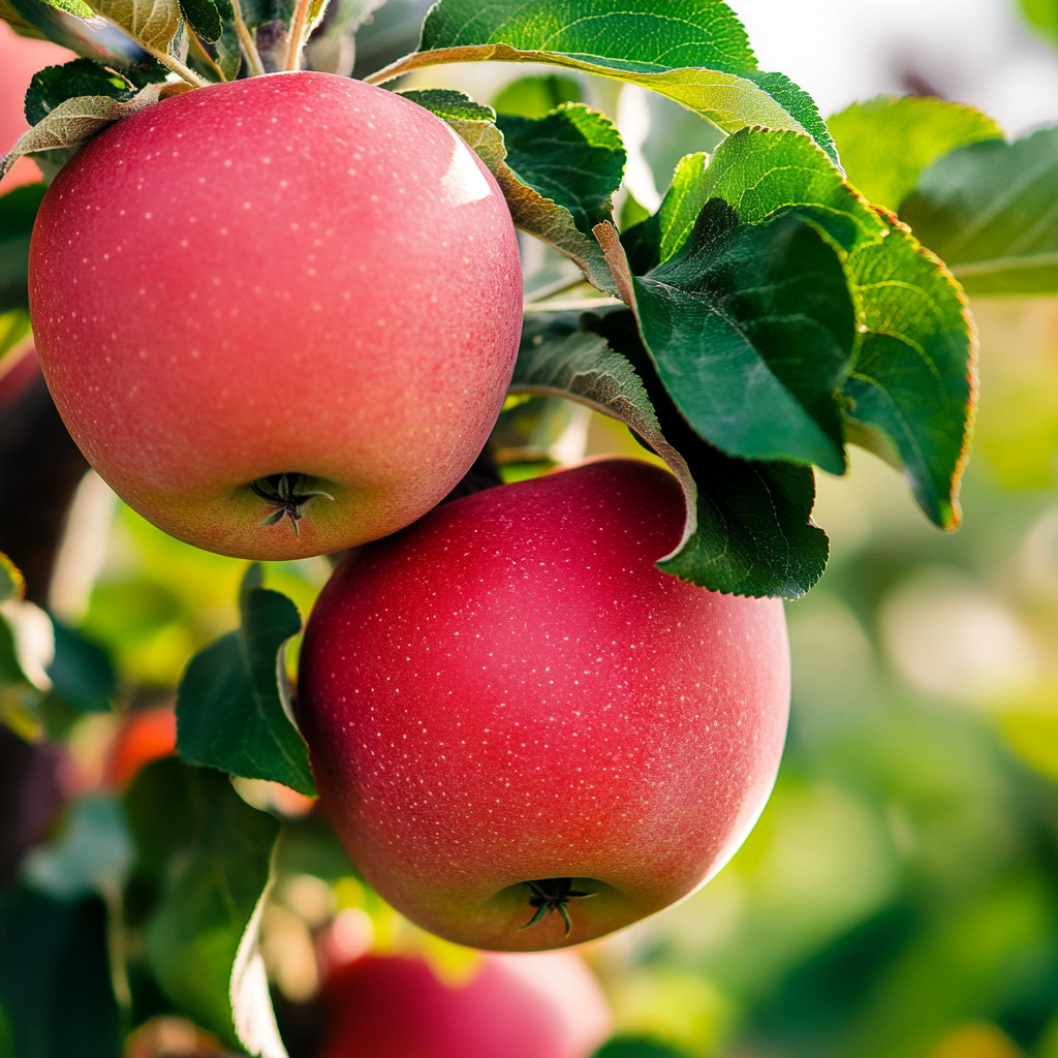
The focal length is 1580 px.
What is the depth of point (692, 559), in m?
0.242
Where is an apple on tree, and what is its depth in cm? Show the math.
Position in the image: (275, 313)
Opposite edges: (30, 262), (512, 360)
Span in pixels = sqrt((512 - 30)**2 + (360 - 262)**2) = 492 px
Physical span ~ 7.3 cm
Depth = focal length * physical span / span in pixels = 1580 * 7.3 / 492 = 23.4 cm
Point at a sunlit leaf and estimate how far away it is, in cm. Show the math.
Position in the image: (913, 370)
Opposite edges: (894, 226), (938, 525)
Span in pixels = sqrt((938 - 894)**2 + (525 - 226)**2) = 302 px
Physical span ~ 4.4 cm
Depth = focal length * physical span / span in pixels = 1580 * 4.4 / 302 = 23.0 cm
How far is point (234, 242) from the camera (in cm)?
22.9
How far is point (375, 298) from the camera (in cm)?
23.2
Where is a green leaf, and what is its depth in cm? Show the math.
Position in the image: (715, 485)
Opposite edges: (531, 317), (810, 586)
Span in pixels = sqrt((810 - 531)**2 + (586 - 317)**2) = 388 px
Physical span ~ 6.3 cm
Depth = focal length * physical span / span in pixels = 1580 * 6.3 / 388 = 25.7 cm
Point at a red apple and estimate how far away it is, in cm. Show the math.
Position in the image: (540, 709)
Opposite edges: (324, 798), (782, 612)
Span in pixels = sqrt((782 - 324)**2 + (798 - 612)**2) = 494 px
Physical span ~ 8.6 cm
Depth = focal length * physical span / span in pixels = 1580 * 8.6 / 494 = 27.5 cm
